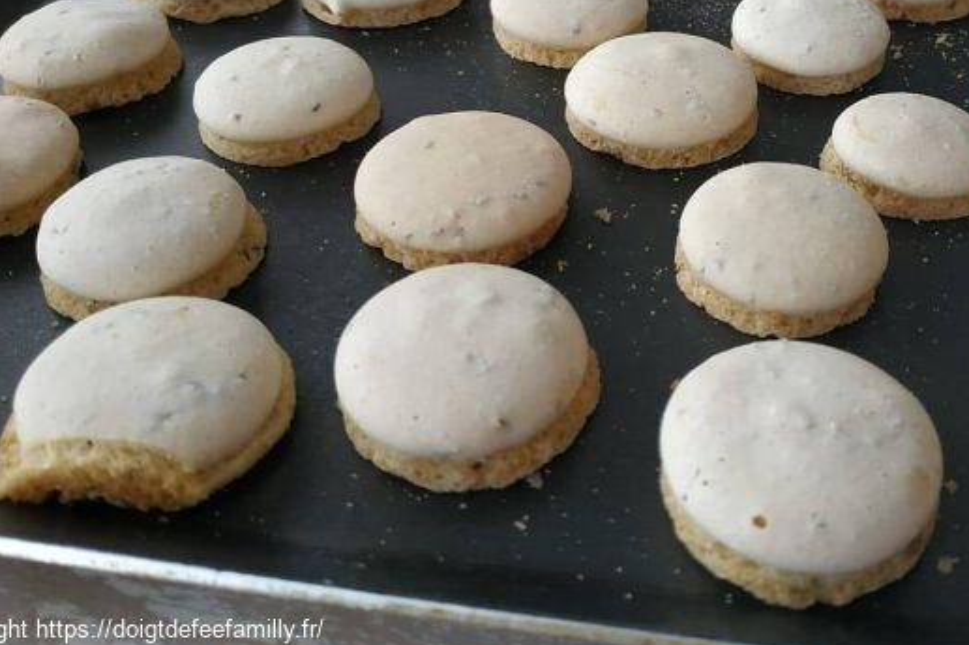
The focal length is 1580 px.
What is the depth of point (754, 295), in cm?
25.3
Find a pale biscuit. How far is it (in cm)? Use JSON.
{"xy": [465, 377], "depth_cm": 23.3}
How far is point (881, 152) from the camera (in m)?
0.28
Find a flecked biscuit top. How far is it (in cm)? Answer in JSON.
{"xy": [803, 456], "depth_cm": 22.2}
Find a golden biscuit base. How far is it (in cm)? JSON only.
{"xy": [128, 464], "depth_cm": 21.7}
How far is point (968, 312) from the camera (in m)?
0.26
